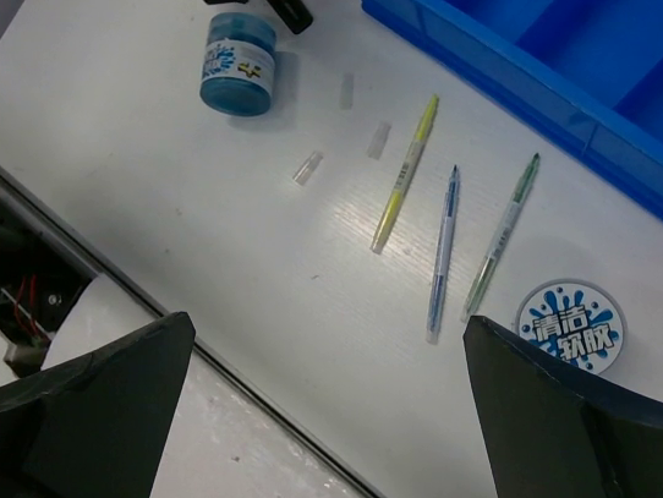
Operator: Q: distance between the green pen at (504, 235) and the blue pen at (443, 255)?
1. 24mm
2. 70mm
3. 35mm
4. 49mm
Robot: 4
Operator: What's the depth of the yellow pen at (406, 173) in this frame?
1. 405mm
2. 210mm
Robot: 1
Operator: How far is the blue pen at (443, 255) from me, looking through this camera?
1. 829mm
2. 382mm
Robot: 2
